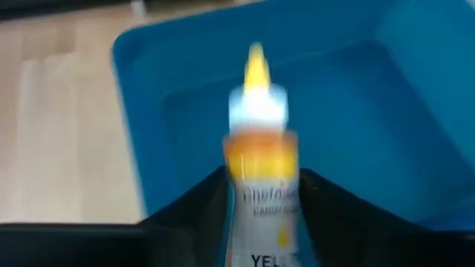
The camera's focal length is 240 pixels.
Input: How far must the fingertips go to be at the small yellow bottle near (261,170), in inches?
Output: 0.8 inches
